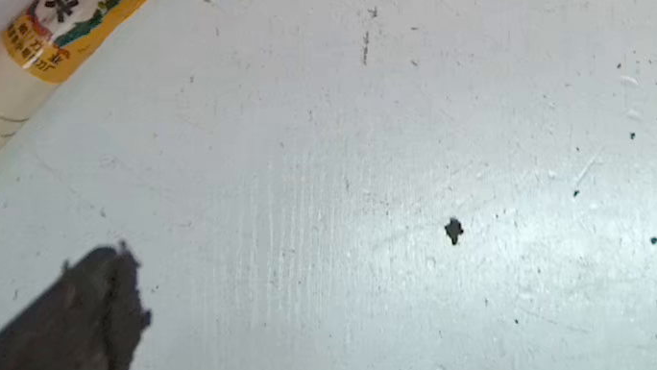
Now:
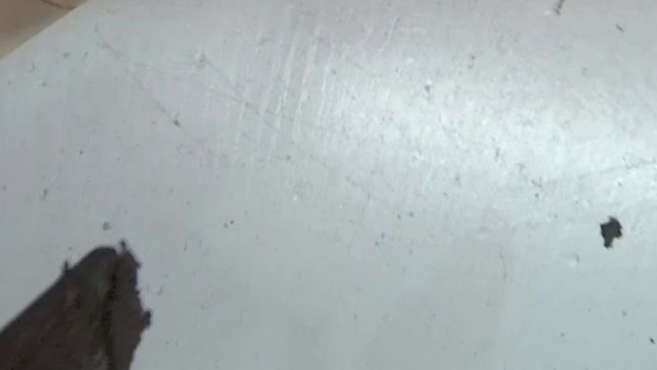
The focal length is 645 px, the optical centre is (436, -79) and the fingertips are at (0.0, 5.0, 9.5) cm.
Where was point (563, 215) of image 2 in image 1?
[412, 225]
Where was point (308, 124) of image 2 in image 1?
[200, 194]
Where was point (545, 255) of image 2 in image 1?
[406, 263]
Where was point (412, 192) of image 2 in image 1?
[289, 232]
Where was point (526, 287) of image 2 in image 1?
[399, 294]
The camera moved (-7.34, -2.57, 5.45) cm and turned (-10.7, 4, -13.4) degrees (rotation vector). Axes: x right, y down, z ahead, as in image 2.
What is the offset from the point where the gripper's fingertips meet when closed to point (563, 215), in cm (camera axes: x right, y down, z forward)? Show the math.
In image 1: (412, 225)
Lens distortion: small
With the camera's turn undone = (412, 225) rotated by (10.7, -4, 13.4) degrees = (317, 73)
Shift in x = 317 - 563 = -246 px
Pixels from centre = 317 - 436 = -119 px
Depth = (focal length * move right - pixels from centre * move ahead) / shift = (645 * (-7.34) - (-119) * 5.45) / (-246) = (-4734.3 - (-648.55)) / (-246) = -4085.75 / (-246) = 16.6 cm
Right of the camera ≈ 3.3 cm
Down from the camera ≈ 7.1 cm
Offset = (right, down, depth) - fingertips = (3.3, 7.1, 16.6) - (0.0, 5.0, 9.5) = (3.3, 2.1, 7.1) cm
Between the fingers? no
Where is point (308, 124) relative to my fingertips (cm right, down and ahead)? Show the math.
In image 1: (200, 194)
Lens distortion: small
With the camera's turn undone = (200, 194) rotated by (10.7, -4, 13.4) degrees = (119, 3)
Shift in x = 119 - 308 = -189 px
Pixels from centre = 119 - 436 = -317 px
Depth = (focal length * move right - pixels from centre * move ahead) / shift = (645 * (-7.34) - (-317) * 5.45) / (-189) = (-4734.3 - (-1727.65)) / (-189) = -3006.65 / (-189) = 15.9 cm
Right of the camera ≈ -3.2 cm
Down from the camera ≈ 4.7 cm
Offset = (right, down, depth) - fingertips = (-3.2, 4.7, 15.9) - (0.0, 5.0, 9.5) = (-3.2, -0.3, 6.4) cm
Between the fingers? no
